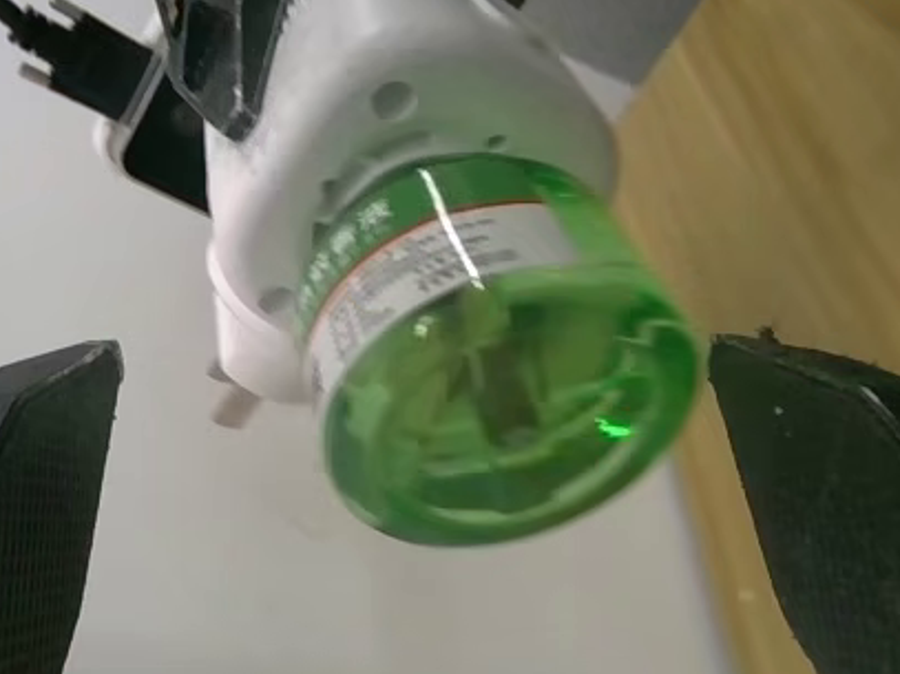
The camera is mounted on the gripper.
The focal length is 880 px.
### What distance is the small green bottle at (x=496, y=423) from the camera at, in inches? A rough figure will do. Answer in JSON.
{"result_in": 4}

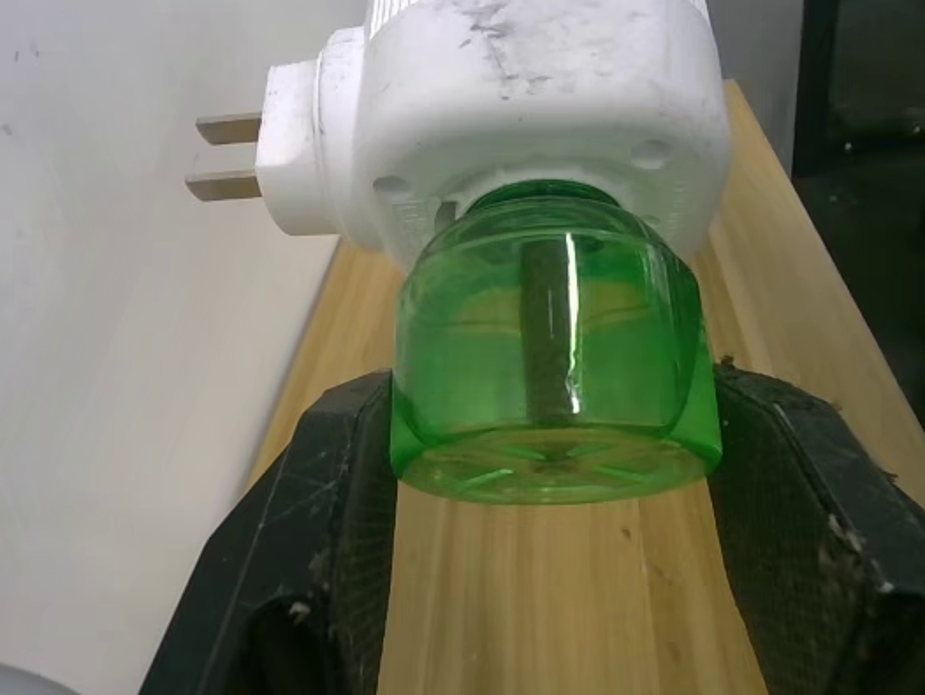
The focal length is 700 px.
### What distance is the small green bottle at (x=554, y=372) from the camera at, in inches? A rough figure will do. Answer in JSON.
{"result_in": 3}

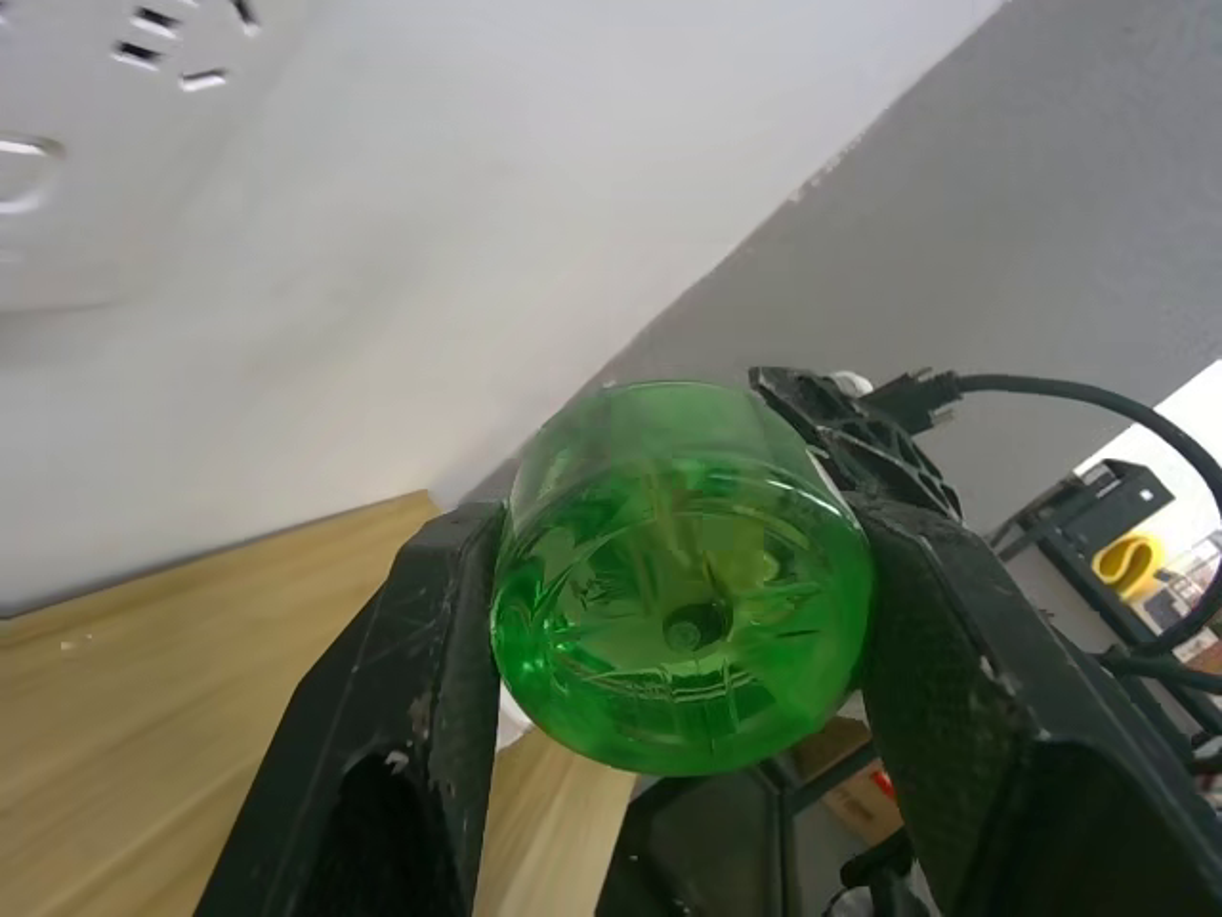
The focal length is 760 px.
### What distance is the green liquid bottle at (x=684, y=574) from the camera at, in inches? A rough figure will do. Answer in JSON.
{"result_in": 3}

